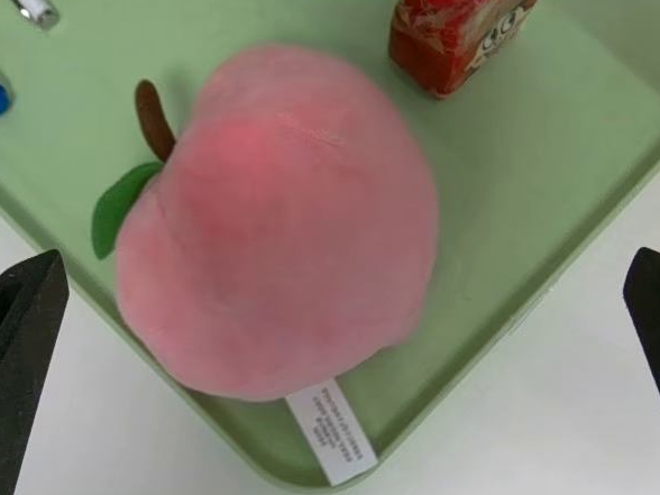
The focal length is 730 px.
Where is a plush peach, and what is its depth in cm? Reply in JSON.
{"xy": [282, 222], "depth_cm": 21.5}
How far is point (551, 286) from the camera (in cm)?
29.3
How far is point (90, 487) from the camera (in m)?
0.302
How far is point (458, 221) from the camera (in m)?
0.297
